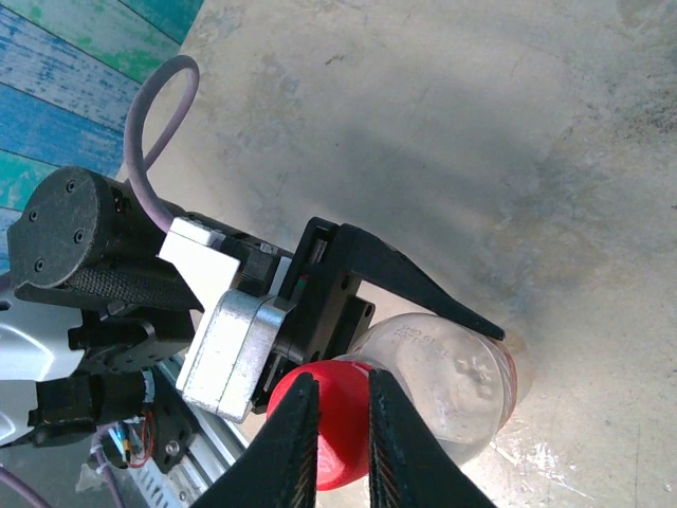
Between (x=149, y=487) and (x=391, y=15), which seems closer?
(x=391, y=15)

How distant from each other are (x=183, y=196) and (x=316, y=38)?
24.3 cm

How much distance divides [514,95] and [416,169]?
9.7 cm

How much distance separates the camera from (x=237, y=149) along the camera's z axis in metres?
0.479

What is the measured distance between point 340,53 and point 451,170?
0.599ft

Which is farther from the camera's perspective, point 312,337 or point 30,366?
point 30,366

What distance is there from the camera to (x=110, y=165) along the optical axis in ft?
2.111

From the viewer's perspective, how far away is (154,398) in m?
0.471

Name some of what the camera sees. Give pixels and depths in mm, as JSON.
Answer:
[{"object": "red cap", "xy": [341, 422], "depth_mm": 99}]

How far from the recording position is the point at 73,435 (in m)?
0.391

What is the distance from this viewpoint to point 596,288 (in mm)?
285

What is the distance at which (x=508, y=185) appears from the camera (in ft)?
1.066

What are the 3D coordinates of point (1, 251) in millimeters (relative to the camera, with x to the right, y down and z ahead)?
(-488, 0, 594)

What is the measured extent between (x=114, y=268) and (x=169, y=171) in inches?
15.13

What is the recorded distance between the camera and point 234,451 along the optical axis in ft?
1.376

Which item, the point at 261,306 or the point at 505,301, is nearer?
the point at 261,306

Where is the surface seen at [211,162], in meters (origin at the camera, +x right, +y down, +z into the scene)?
(-0.154, -0.107, 0.498)

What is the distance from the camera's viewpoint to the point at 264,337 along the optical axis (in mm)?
140
